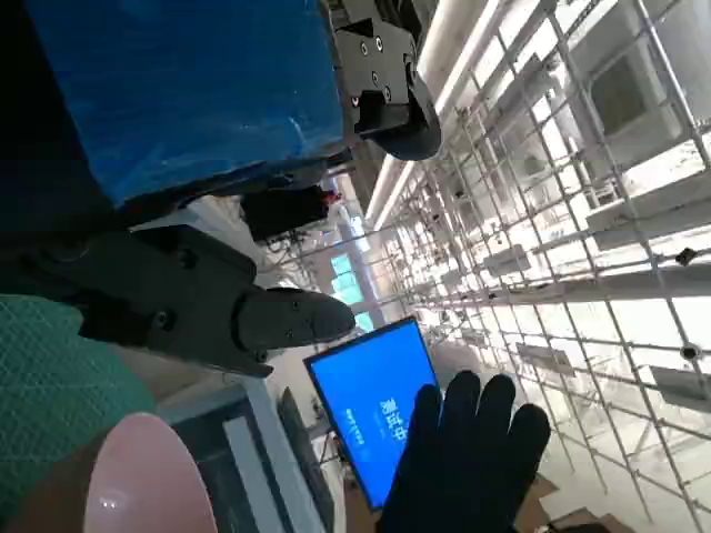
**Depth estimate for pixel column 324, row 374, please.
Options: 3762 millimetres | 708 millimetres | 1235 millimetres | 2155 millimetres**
1235 millimetres

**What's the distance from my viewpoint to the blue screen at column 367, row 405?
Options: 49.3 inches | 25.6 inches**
49.3 inches

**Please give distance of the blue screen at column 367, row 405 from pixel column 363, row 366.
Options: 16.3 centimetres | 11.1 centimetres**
11.1 centimetres

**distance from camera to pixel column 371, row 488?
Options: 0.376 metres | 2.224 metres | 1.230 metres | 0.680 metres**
1.230 metres

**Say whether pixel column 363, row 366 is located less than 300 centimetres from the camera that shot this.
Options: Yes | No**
Yes

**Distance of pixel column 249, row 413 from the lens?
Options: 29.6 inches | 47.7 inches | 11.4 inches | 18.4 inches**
47.7 inches

